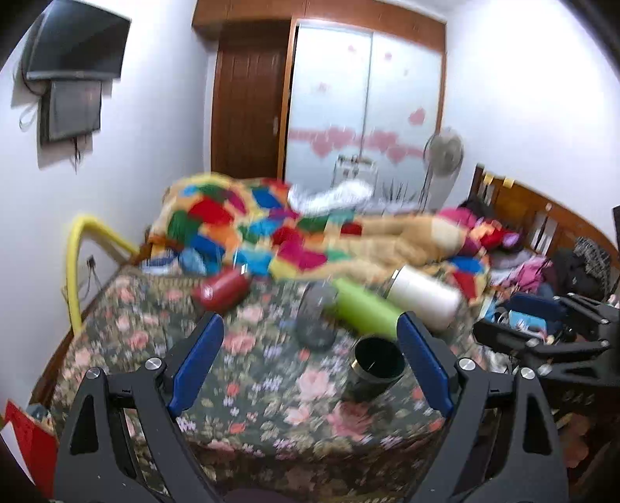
Question: Estimate, in the real 3D scene, the distance from the floral cloth at column 251, row 373 to the white cup at column 425, row 297. (in millimetres) Reply in plain English.
Answer: In the real scene, the floral cloth at column 251, row 373 and the white cup at column 425, row 297 are separated by 313 mm, point to point.

Question: Estimate, in the real 3D scene, the distance from the lime green cup at column 362, row 312 to the red cup at column 221, row 289. (in millimetres) Reply in plain English.
Answer: In the real scene, the lime green cup at column 362, row 312 and the red cup at column 221, row 289 are separated by 245 mm, point to point.

Question: Estimate, in the real 3D scene, the distance from the fan at column 442, row 154 to the colourful patchwork blanket at column 270, row 228. (in millimetres) Reply in plain English.
Answer: In the real scene, the fan at column 442, row 154 and the colourful patchwork blanket at column 270, row 228 are separated by 1545 mm, point to point.

Question: Estimate, in the real 3D scene, the distance from the surface at column 475, row 285 to the surface at column 149, row 195. (in millimetres) Reply in plain English.
Answer: In the real scene, the surface at column 475, row 285 and the surface at column 149, row 195 are separated by 2093 mm, point to point.

Question: Estimate, in the real 3D scene, the distance from the surface at column 241, row 73 to the surface at column 351, row 103. (in millimetres) Reply in plain English.
Answer: In the real scene, the surface at column 241, row 73 and the surface at column 351, row 103 are separated by 1383 mm, point to point.

Question: Estimate, in the real 3D scene, the distance from the surface at column 339, row 320 to the surface at column 261, row 359. (in millimetres) Reply in plain English.
Answer: In the real scene, the surface at column 339, row 320 and the surface at column 261, row 359 are separated by 157 mm, point to point.

Question: State how much farther from the camera the colourful patchwork blanket at column 270, row 228 is than the red cup at column 221, row 289. (in millimetres) Reply in plain English.
Answer: Along the optical axis, the colourful patchwork blanket at column 270, row 228 is offset behind the red cup at column 221, row 289 by 501 mm.

